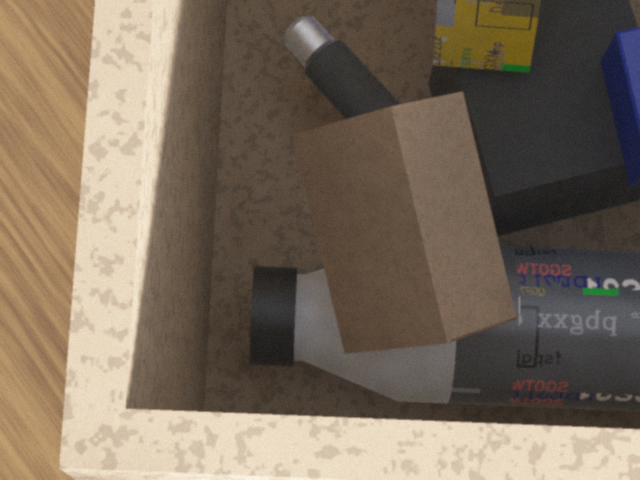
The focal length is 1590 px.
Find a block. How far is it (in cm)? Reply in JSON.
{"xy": [549, 120], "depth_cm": 46.5}
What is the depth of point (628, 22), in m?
0.47
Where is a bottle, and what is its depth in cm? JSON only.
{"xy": [501, 365], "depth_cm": 46.0}
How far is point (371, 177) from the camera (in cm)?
41.8
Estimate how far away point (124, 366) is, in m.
0.28
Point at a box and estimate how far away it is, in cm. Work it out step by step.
Pixel: (405, 226)
Endpoints: (376, 111), (432, 344)
Size in pixels = sqrt((432 - 376)^2 + (344 - 111)^2) = 240 px
Actual size ≈ 6.2 cm
Distance = focal length * actual size / size in pixels = 1590 * 6.2 / 240 = 41.1 cm
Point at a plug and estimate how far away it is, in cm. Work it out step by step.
Pixel: (336, 70)
Endpoints: (319, 88), (355, 55)
Size in pixels = sqrt((355 - 319)^2 + (88 - 55)^2) = 49 px
Actual size ≈ 1.5 cm
Distance = focal length * actual size / size in pixels = 1590 * 1.5 / 49 = 48.7 cm
